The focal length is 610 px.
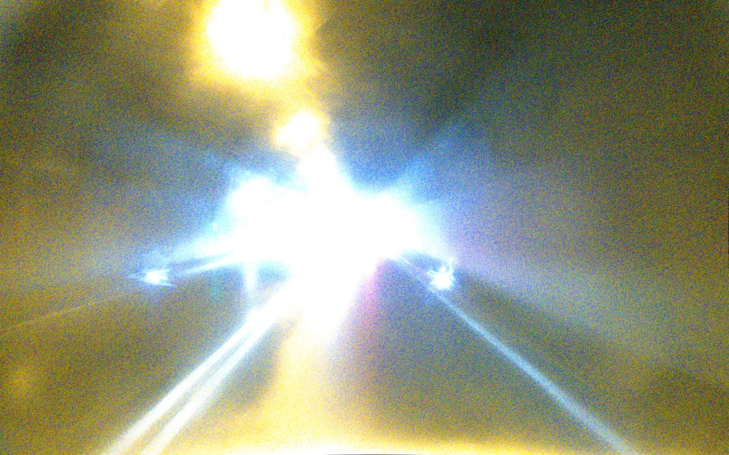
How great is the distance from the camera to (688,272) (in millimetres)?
6588

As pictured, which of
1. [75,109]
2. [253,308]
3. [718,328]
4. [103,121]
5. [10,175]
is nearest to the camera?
[718,328]

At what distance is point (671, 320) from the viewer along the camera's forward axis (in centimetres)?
679

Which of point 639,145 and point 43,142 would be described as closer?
point 639,145

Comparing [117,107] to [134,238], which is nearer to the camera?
[117,107]

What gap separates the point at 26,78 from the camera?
11644 millimetres

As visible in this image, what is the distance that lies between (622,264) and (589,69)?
9.13 feet

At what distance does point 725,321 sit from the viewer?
5.82 m

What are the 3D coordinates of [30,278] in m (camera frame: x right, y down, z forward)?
(-7.00, 1.07, 12.64)

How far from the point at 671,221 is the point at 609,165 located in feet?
5.95

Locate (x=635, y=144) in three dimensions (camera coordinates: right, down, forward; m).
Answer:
(3.41, -0.98, 7.91)

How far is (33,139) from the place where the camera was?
1275 centimetres

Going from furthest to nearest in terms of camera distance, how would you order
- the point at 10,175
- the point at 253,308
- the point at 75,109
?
the point at 75,109 → the point at 10,175 → the point at 253,308

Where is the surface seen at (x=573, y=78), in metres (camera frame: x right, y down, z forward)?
(3.14, -2.14, 9.45)

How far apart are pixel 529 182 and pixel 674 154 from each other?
5.77 m

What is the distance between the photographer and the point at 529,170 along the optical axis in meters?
12.6

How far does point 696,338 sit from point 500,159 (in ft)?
30.6

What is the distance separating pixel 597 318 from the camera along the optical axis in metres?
8.67

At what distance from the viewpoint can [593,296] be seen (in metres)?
9.15

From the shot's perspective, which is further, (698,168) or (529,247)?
(529,247)

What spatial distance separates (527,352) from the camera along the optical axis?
769 cm

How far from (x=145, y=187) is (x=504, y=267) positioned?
11732 millimetres

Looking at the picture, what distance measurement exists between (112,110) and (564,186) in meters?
11.5
